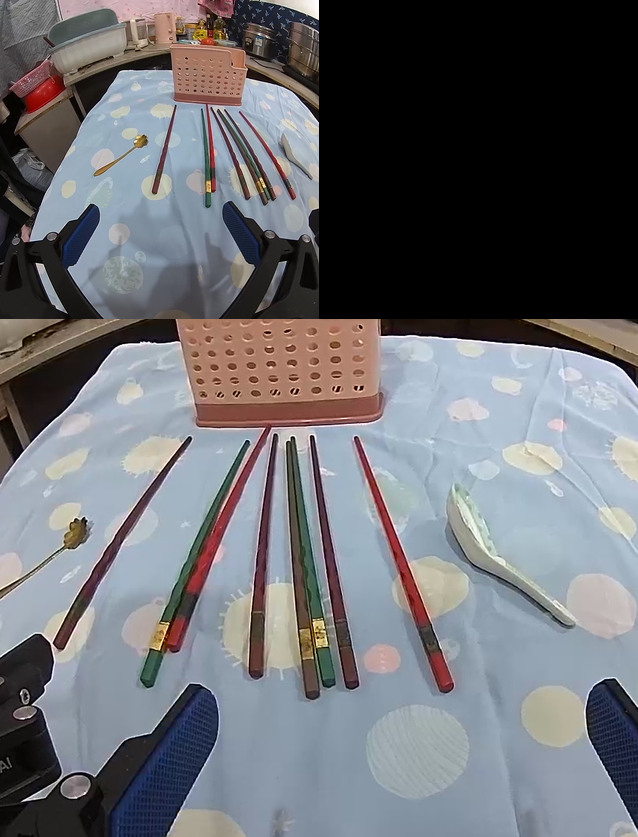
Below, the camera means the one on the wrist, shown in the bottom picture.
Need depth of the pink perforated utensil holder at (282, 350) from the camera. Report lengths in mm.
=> 360 mm
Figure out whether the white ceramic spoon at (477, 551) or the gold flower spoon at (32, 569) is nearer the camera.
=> the white ceramic spoon
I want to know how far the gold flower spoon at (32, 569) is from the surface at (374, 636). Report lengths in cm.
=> 27.6 cm
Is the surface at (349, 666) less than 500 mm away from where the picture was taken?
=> yep
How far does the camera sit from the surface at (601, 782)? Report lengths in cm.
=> 16.7 cm
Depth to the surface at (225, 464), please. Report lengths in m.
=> 0.382 m
